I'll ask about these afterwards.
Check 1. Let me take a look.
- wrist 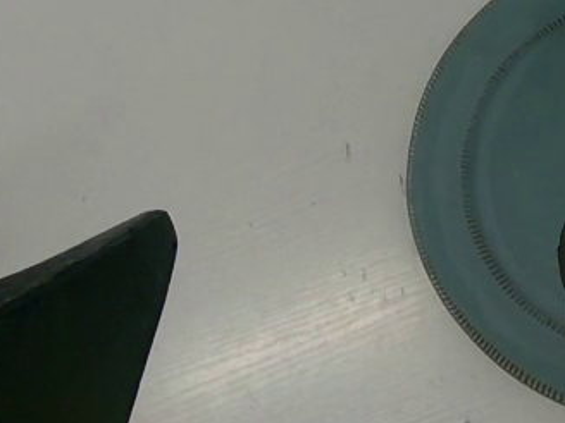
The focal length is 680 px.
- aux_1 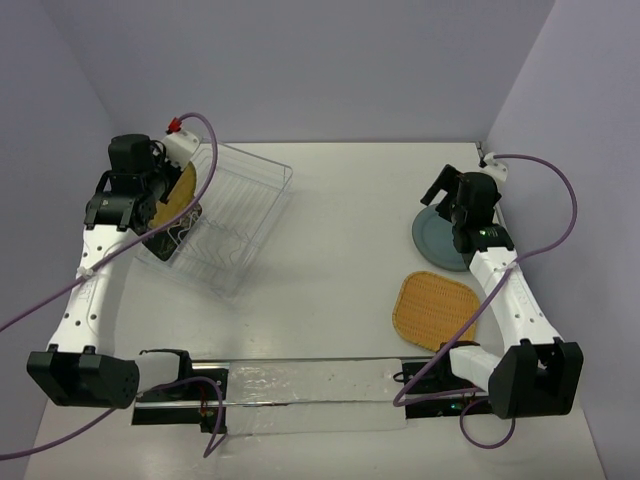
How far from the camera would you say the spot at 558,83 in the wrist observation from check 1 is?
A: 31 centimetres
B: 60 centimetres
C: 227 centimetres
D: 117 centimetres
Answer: A: 31 centimetres
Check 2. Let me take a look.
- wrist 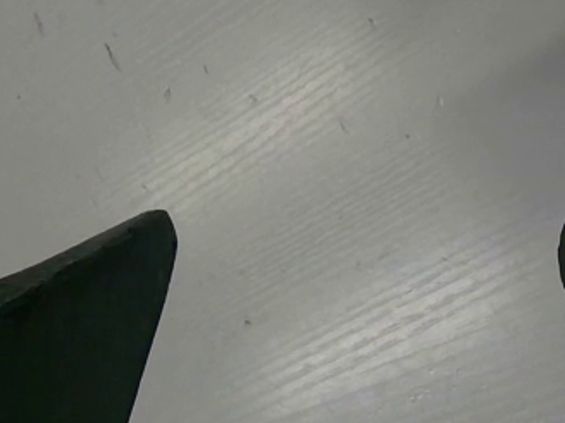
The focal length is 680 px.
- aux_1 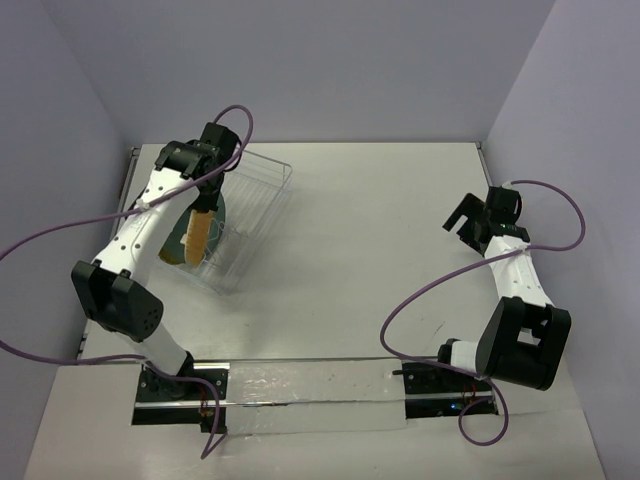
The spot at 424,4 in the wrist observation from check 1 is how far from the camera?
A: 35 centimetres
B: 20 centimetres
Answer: A: 35 centimetres
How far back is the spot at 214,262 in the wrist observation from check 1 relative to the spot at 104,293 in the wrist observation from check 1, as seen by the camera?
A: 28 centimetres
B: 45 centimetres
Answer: A: 28 centimetres
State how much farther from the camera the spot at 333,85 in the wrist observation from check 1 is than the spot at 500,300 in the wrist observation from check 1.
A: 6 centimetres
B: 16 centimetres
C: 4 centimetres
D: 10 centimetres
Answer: A: 6 centimetres
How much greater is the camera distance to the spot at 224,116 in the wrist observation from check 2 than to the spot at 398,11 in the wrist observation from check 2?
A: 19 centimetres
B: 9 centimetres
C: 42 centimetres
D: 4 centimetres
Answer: D: 4 centimetres
